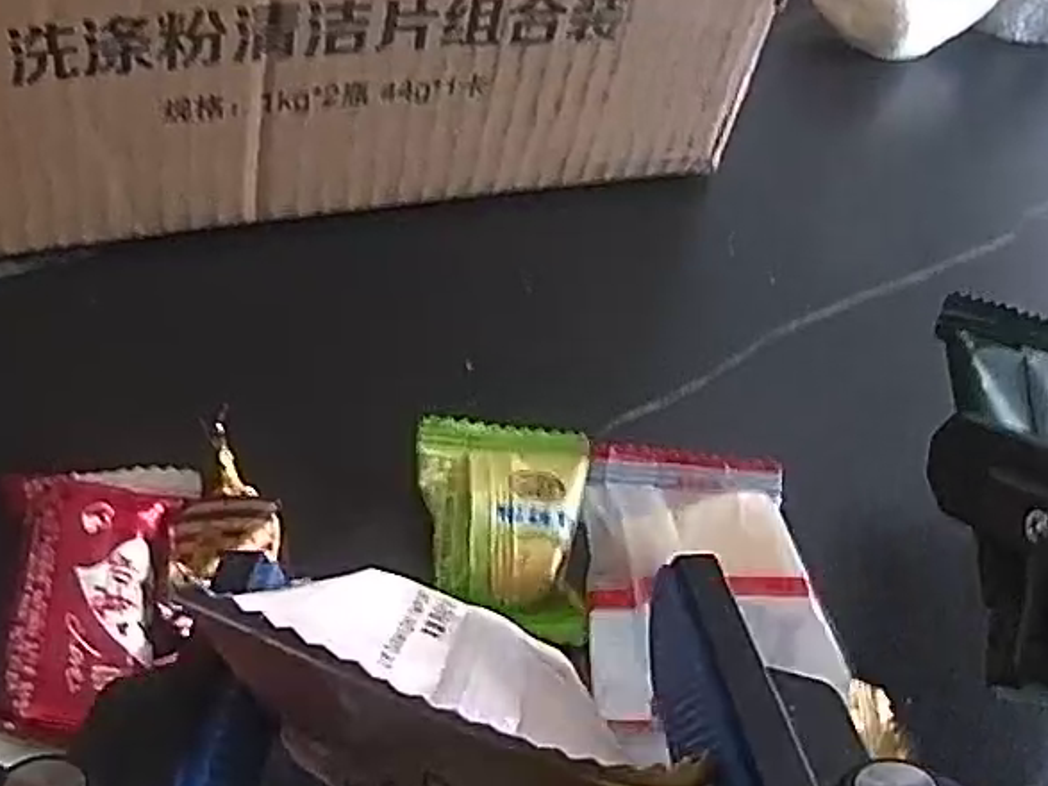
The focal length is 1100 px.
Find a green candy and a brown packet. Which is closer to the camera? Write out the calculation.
Green candy: pixel (507, 520), depth ≈ 18.7 cm
Brown packet: pixel (422, 756), depth ≈ 9.4 cm
Depths: 9.4 < 18.7
Answer: brown packet
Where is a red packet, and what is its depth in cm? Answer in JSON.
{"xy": [88, 592], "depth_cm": 15.7}
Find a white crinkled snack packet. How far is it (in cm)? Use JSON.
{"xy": [463, 645], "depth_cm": 10.4}
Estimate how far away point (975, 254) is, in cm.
29.2
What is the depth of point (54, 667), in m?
0.147
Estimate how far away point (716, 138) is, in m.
0.290
